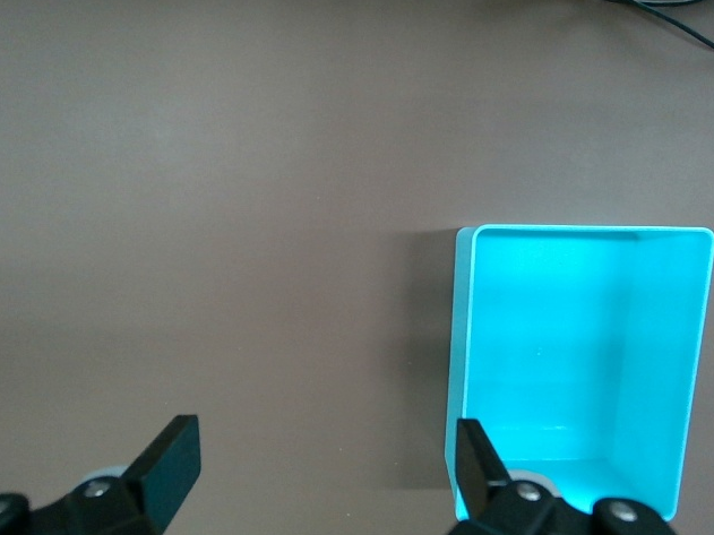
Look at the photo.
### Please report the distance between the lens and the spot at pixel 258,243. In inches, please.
20.2

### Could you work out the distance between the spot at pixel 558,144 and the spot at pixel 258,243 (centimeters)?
36.7

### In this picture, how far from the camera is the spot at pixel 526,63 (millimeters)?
488

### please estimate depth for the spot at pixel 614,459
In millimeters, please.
558

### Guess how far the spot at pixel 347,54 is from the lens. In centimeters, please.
48.2

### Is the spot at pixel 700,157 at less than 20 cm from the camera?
No.

